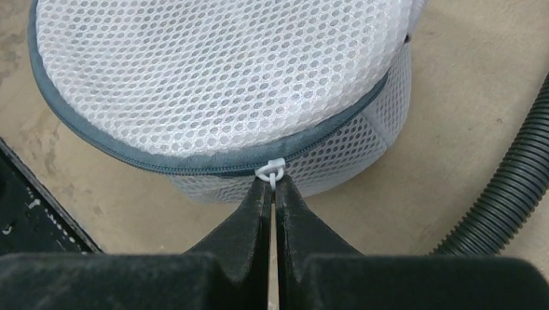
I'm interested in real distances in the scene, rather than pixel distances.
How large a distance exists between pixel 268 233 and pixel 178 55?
9.4cm

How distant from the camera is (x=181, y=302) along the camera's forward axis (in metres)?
0.032

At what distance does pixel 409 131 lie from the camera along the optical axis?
0.249 metres

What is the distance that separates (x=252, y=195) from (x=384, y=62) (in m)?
0.063

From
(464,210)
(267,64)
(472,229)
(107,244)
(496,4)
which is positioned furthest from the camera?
(107,244)

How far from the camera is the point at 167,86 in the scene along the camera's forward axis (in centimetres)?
15.1

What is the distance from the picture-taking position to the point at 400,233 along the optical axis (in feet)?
0.776

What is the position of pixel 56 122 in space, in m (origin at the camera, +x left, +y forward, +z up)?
(0.190, 0.351, 0.028)

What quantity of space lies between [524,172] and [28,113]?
38.9cm

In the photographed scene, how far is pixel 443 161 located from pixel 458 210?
0.030 m

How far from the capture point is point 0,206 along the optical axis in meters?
0.342

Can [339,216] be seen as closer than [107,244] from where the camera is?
Yes

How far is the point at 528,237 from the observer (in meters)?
0.215

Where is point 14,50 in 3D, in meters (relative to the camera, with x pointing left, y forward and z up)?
(0.257, 0.395, 0.103)

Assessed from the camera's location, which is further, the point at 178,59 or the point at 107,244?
the point at 107,244

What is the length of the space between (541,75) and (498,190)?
0.272 feet

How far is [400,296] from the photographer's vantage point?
3.2 cm

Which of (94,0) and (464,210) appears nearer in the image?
(94,0)

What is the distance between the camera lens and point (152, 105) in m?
0.147

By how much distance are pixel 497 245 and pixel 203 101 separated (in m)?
0.159

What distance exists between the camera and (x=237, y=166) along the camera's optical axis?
0.442ft

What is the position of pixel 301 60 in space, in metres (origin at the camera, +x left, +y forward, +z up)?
(-0.010, 0.142, 0.033)

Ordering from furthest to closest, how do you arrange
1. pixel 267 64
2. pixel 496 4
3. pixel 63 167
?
pixel 63 167 > pixel 496 4 > pixel 267 64
